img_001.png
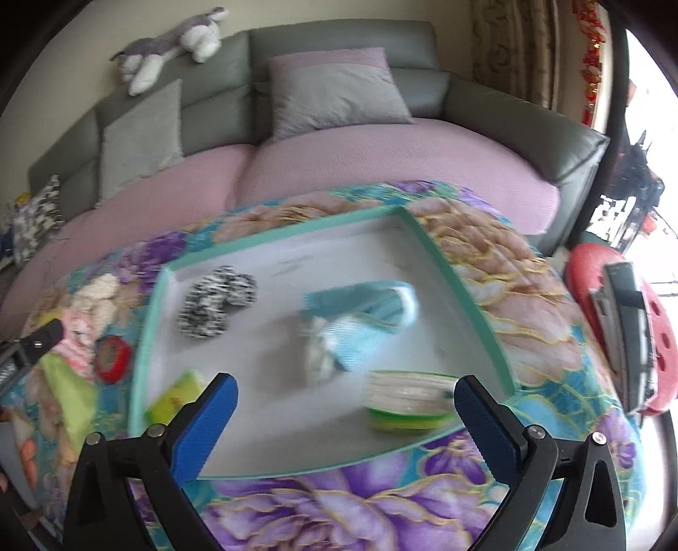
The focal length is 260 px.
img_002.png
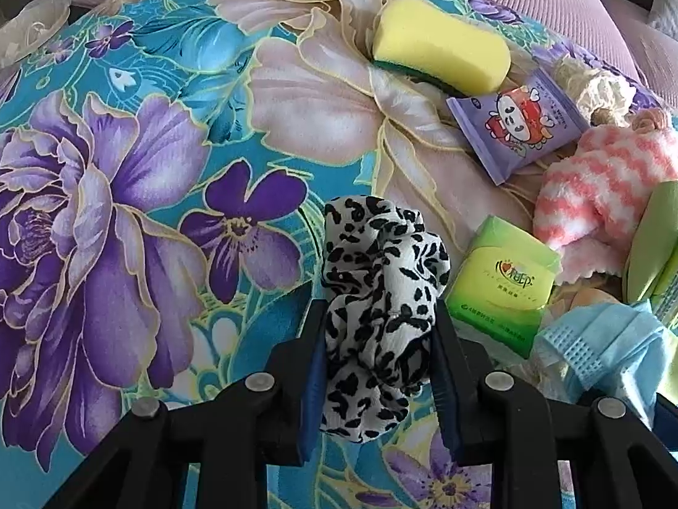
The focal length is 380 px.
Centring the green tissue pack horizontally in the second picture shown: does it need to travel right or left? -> Left.
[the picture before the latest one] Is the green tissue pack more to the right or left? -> Left.
